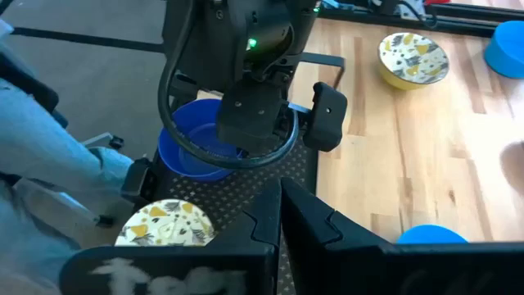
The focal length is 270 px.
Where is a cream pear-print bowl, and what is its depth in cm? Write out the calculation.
Pixel: (169, 224)
Edges: (126, 223), (210, 222)
Size in the image = sqrt((210 - 126)^2 + (223 - 222)^2) = 84 px
Physical size: about 10.1 cm
Distance from the camera = focal length * physical size / size in the image = 270 * 10.1 / 84 = 32.5 cm
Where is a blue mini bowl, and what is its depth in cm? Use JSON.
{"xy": [428, 233], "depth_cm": 34.2}
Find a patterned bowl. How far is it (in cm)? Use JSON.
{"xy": [412, 56], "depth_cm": 50.2}
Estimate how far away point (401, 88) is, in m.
0.47
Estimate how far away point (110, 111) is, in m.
1.36
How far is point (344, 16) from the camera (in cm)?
56.8
